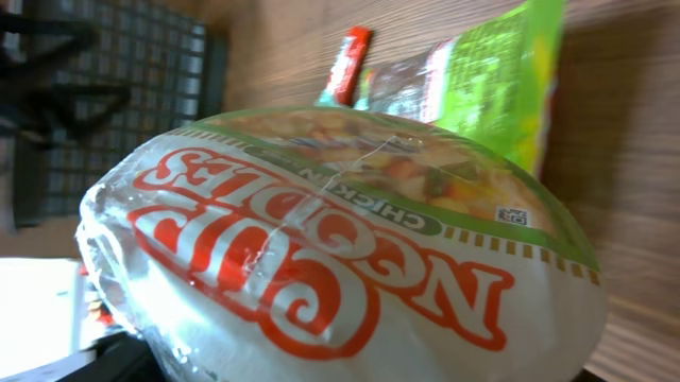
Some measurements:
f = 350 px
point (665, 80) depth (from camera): 13 centimetres
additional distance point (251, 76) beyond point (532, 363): 45 centimetres
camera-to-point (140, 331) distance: 7 centimetres
